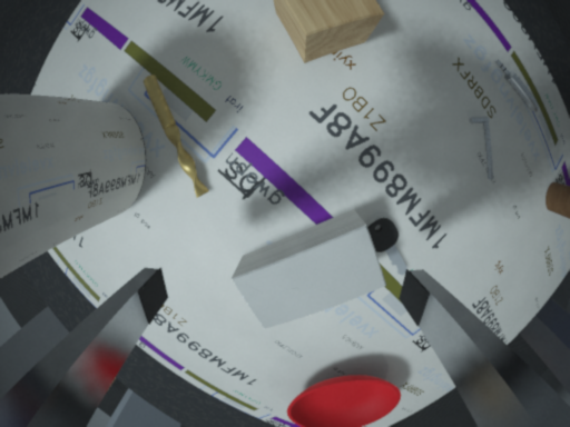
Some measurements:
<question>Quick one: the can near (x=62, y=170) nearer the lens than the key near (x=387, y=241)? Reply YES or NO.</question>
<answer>YES</answer>
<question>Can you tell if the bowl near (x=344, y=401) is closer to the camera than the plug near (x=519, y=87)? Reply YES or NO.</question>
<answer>NO</answer>
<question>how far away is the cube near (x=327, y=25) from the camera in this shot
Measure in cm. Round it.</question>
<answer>7 centimeters</answer>
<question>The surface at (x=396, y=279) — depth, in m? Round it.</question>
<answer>0.14 meters</answer>
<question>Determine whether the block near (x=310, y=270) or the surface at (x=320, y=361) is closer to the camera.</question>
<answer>the block near (x=310, y=270)</answer>
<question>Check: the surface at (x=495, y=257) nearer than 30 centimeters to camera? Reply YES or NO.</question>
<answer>YES</answer>
